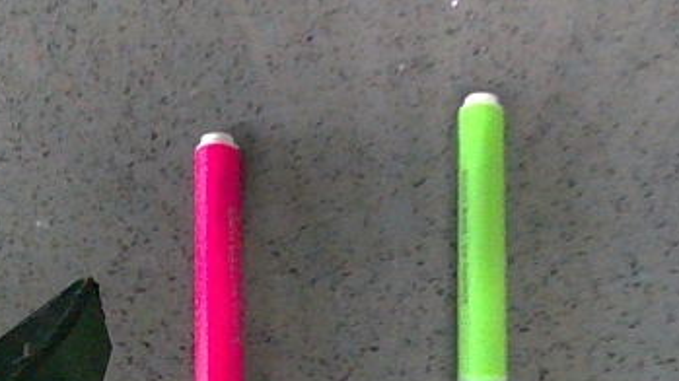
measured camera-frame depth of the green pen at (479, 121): 27.0cm.
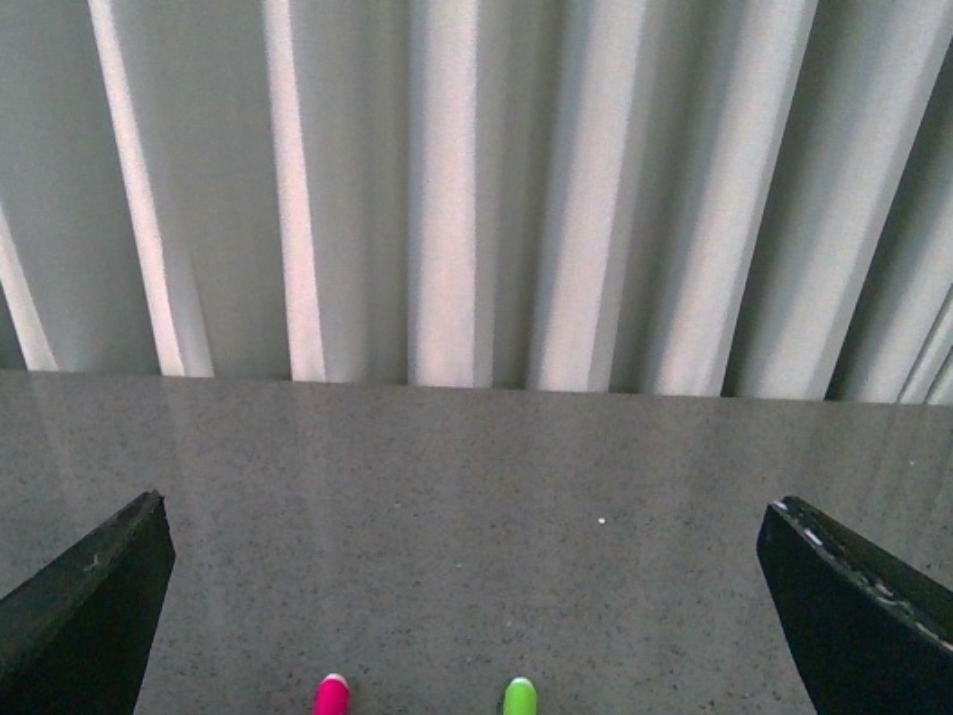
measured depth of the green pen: 36.0cm.
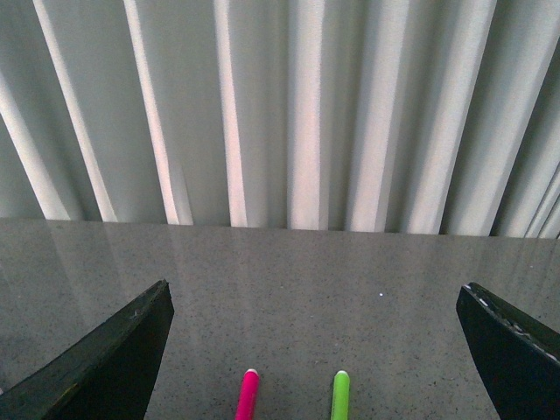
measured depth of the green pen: 35.6cm.
